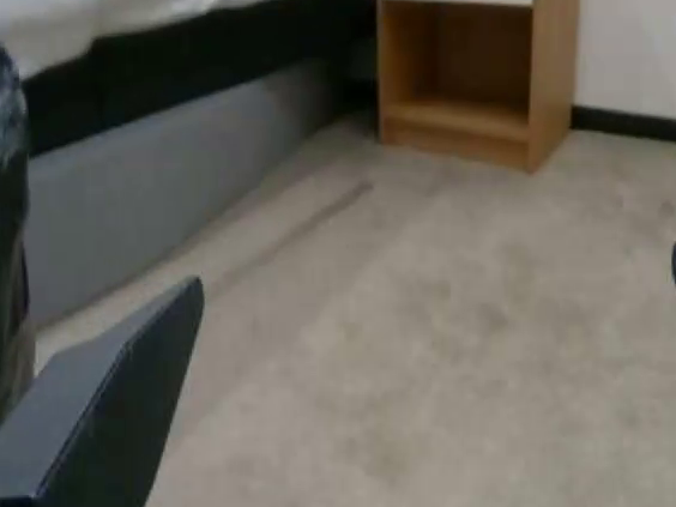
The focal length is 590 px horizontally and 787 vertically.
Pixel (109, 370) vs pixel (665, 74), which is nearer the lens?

Pixel (109, 370)

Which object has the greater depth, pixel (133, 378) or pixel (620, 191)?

Pixel (620, 191)

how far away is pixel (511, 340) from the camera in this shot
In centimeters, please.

78.9 cm

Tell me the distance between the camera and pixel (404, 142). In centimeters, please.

144.9 cm

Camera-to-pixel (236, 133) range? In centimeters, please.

120.1 cm

